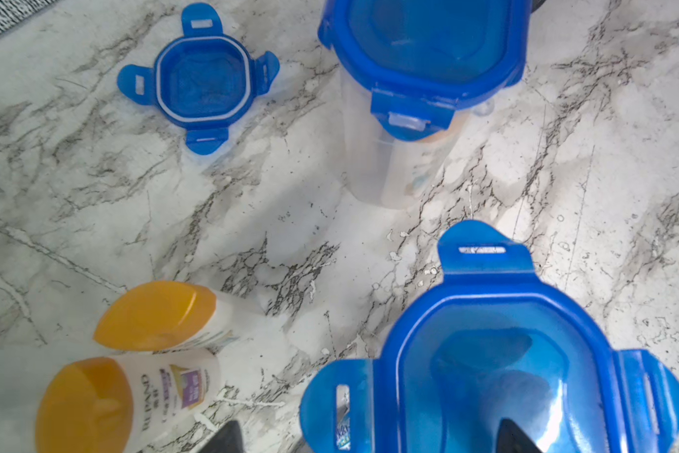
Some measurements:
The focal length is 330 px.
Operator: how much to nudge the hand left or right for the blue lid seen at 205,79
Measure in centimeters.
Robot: 12.8 centimeters to the left
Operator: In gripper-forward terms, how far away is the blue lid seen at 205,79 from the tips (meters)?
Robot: Approximately 0.237 meters
